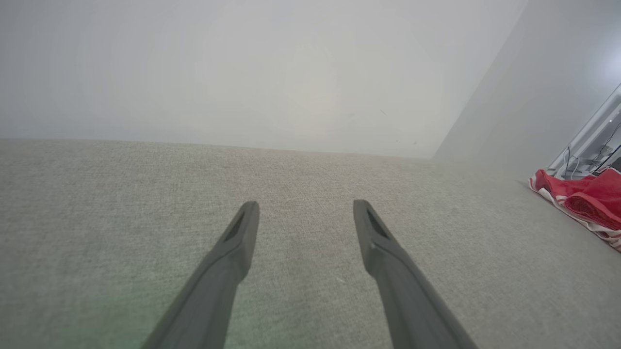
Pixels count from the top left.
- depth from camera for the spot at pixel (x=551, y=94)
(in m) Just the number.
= 0.68
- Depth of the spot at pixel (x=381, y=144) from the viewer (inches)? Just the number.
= 23
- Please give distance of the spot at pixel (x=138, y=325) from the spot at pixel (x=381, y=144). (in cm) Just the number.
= 56
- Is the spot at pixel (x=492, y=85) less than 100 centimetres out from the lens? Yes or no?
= yes
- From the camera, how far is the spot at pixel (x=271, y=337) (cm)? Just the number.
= 11
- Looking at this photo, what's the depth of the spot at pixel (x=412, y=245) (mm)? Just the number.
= 180
